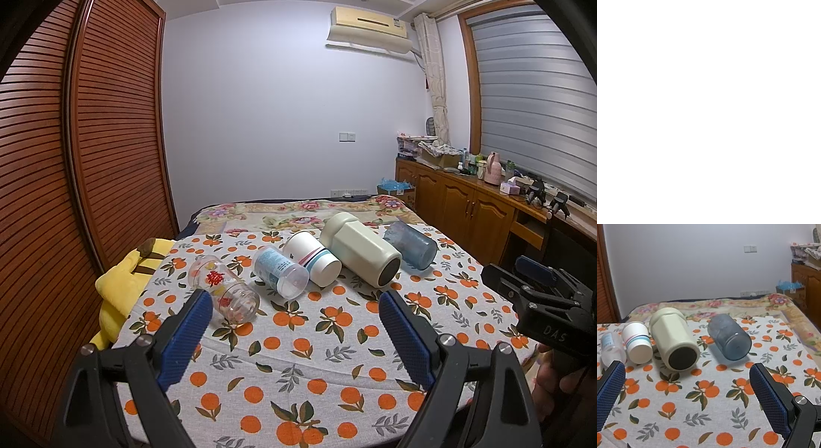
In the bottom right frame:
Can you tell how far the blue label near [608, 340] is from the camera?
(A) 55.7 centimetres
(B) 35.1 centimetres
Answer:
(B) 35.1 centimetres
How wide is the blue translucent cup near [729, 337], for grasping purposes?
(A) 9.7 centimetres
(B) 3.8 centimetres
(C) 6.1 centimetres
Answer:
(C) 6.1 centimetres
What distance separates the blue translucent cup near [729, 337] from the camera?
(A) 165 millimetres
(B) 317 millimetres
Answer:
(B) 317 millimetres
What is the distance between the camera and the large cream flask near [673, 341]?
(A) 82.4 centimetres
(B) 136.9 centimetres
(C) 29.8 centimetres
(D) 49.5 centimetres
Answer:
(C) 29.8 centimetres
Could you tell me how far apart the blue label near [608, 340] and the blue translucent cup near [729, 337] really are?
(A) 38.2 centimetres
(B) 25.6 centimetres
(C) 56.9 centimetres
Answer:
(B) 25.6 centimetres
